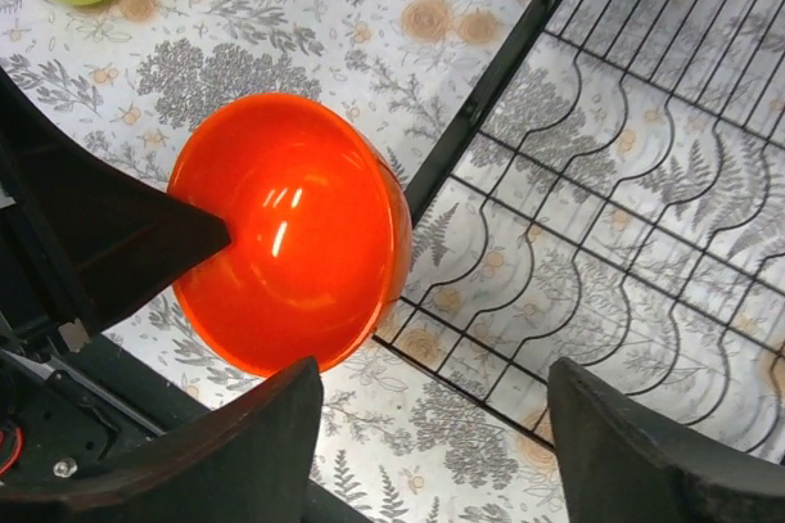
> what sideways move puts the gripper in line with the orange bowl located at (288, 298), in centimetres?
6.6 cm left
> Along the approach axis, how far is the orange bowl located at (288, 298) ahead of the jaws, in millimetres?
80 mm
